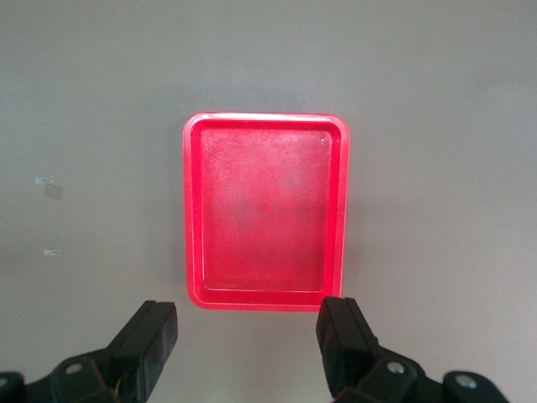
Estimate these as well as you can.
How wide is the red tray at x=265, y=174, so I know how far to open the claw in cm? ~26.1cm
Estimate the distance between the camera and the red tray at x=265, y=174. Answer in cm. ~55.1cm
